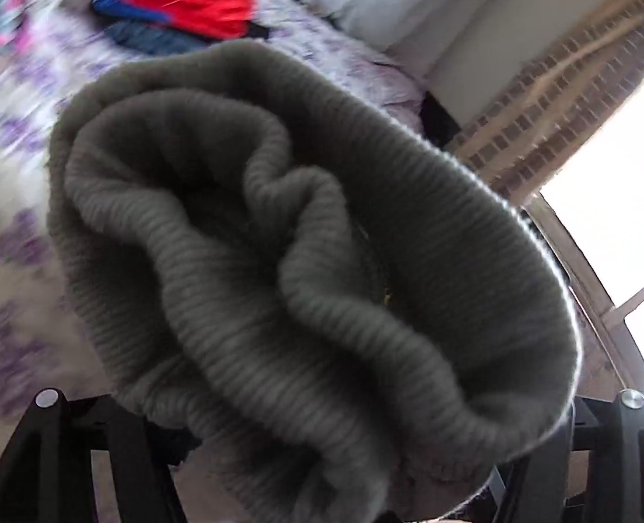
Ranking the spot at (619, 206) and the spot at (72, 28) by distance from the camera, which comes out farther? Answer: the spot at (619, 206)
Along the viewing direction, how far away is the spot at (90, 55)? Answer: 313 millimetres
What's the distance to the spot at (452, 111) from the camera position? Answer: 1052 millimetres
